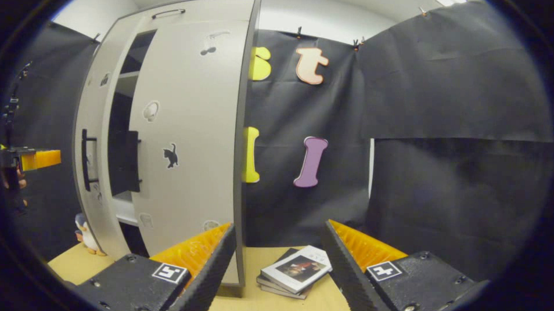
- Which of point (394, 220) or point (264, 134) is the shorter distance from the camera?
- Point (394, 220)
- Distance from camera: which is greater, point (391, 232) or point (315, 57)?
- Point (315, 57)
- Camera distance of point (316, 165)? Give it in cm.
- 96.2 cm
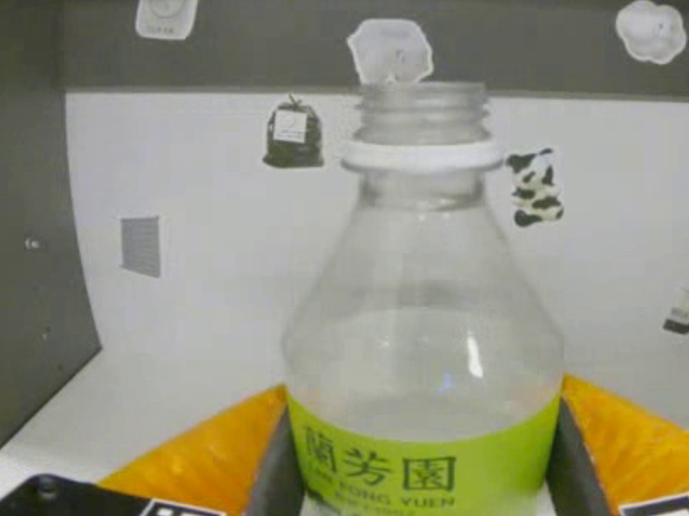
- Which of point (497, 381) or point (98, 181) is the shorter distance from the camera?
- Point (497, 381)
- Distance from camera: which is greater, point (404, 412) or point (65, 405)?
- Point (65, 405)
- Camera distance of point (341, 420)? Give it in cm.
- 10.0 cm
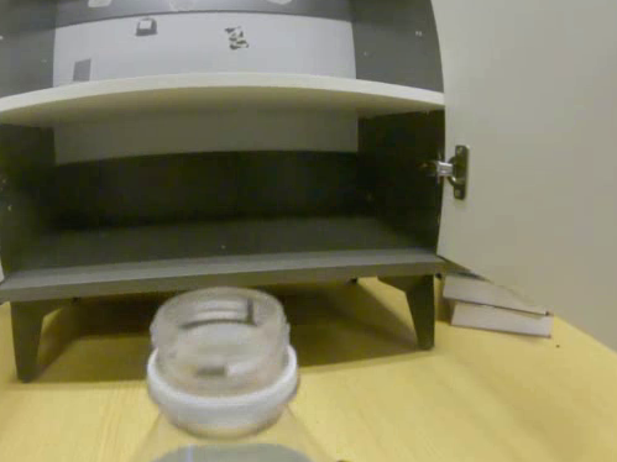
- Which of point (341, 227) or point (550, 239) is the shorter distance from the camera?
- Point (550, 239)
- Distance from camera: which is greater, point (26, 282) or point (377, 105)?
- Point (377, 105)
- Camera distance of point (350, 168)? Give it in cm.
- 60.7 cm
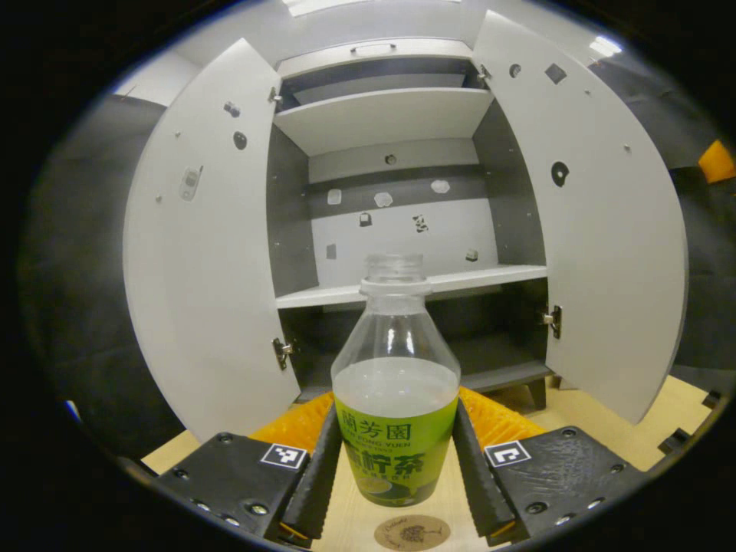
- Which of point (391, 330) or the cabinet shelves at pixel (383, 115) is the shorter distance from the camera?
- Point (391, 330)
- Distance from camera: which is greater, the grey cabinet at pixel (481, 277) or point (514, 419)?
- The grey cabinet at pixel (481, 277)
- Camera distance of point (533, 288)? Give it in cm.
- 35.9 cm
